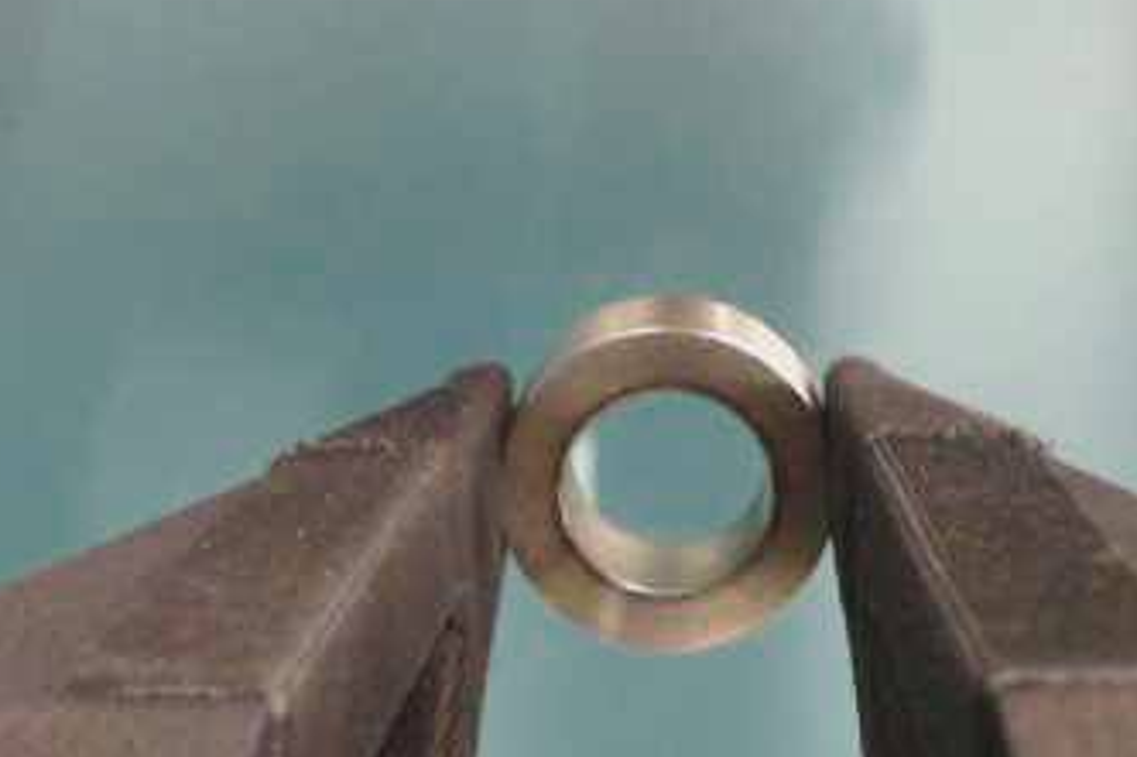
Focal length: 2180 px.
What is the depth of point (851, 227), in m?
0.264
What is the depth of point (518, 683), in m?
0.231
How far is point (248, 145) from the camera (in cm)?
26.0
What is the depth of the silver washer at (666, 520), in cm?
16.1
